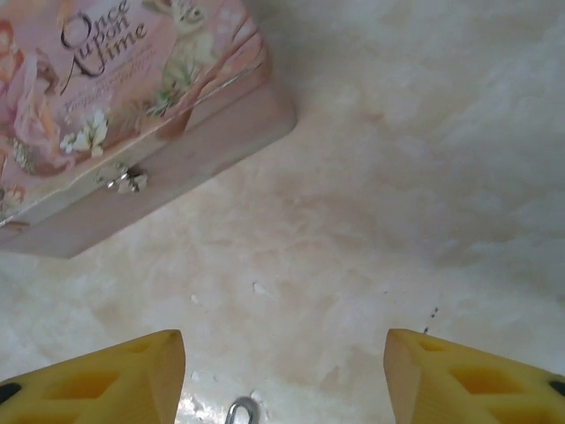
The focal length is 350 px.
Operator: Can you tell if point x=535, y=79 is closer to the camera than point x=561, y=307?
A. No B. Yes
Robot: A
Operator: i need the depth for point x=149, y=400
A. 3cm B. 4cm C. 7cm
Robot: C
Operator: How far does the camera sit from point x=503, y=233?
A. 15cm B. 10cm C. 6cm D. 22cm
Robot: D
